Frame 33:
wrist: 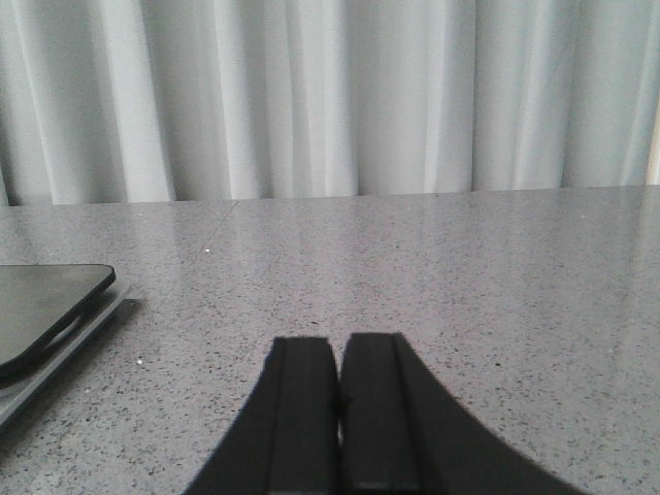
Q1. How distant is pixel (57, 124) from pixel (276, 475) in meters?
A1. 0.737 metres

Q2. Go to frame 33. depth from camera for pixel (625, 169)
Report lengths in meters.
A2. 0.708 metres

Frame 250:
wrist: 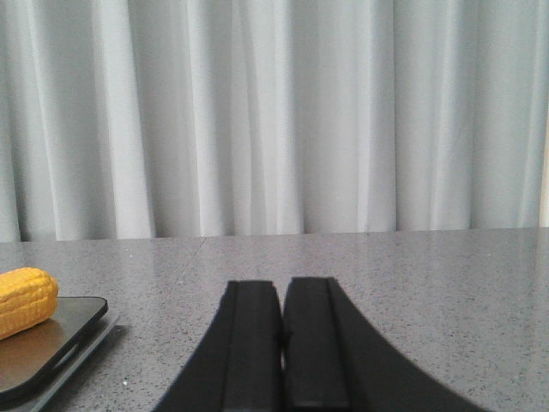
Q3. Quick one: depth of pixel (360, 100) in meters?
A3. 0.711 metres

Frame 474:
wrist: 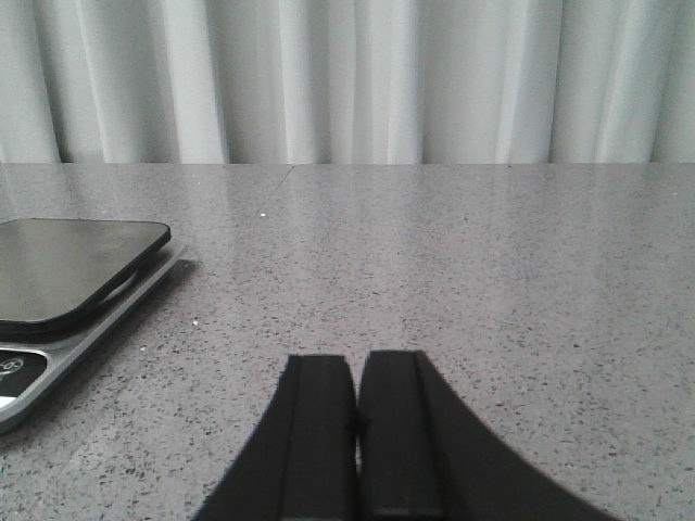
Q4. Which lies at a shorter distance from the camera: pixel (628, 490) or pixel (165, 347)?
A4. pixel (628, 490)

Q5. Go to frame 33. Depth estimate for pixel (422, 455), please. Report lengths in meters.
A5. 0.071 metres

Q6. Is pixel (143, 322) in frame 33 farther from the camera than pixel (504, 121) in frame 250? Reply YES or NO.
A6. NO

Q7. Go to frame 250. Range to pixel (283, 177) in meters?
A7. 0.721 metres

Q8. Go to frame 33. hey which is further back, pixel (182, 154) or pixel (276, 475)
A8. pixel (182, 154)

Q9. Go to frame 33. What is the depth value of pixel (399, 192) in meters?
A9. 0.735 metres

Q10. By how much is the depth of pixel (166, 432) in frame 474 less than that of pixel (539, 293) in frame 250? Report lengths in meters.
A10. 0.217 metres

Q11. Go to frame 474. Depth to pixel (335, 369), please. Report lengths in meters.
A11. 0.099 metres

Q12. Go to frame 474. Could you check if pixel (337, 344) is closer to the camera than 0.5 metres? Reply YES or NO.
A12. YES

